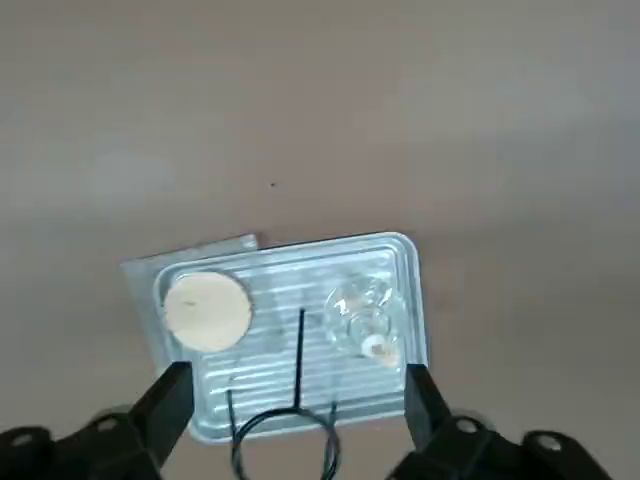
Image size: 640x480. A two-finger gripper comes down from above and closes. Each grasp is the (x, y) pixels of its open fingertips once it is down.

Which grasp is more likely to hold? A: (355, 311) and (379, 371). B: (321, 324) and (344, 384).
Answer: A

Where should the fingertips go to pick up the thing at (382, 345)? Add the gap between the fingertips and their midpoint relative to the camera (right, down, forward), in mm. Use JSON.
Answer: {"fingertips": [[349, 360], [391, 323]], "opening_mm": 58, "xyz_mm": [50, 100, 403]}

